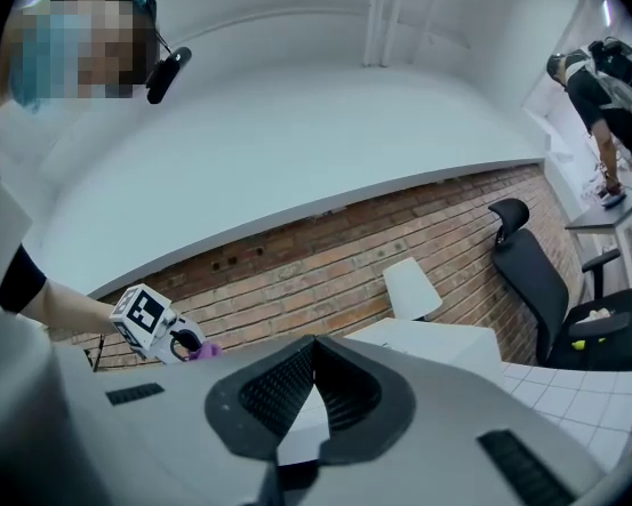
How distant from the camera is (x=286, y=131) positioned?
70.1 centimetres

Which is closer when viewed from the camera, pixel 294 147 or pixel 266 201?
pixel 266 201

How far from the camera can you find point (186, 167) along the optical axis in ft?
2.133

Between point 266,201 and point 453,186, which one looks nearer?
point 266,201

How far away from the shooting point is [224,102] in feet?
2.749

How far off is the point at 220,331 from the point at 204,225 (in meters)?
0.399

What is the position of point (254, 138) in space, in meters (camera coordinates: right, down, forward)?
(-0.285, -0.531, 0.690)

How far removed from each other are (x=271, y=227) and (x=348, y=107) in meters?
0.794

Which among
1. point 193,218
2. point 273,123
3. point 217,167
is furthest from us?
point 273,123

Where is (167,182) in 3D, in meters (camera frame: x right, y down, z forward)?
(-0.697, -0.333, 0.628)

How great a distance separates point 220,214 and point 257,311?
1.239 feet

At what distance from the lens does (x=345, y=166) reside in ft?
2.053

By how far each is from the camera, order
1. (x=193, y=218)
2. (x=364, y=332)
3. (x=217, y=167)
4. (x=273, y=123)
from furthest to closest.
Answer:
(x=273, y=123) > (x=217, y=167) > (x=193, y=218) > (x=364, y=332)

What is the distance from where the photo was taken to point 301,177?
0.607m

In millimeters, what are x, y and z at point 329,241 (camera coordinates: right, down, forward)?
(54, -45, 679)

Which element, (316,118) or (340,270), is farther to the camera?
(316,118)

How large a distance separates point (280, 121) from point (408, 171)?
653mm

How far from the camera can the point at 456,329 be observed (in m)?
0.163

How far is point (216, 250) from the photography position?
2.193ft

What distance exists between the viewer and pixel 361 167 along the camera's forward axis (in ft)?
2.048

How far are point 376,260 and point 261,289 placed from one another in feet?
1.490

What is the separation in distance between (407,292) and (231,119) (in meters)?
1.171

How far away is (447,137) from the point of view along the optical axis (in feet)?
2.390
